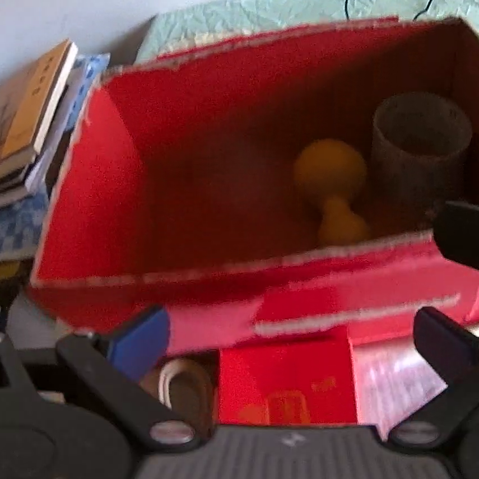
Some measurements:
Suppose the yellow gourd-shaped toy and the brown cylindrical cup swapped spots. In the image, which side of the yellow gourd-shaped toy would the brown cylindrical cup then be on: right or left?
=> left
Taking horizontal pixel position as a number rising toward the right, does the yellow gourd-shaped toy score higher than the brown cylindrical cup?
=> no
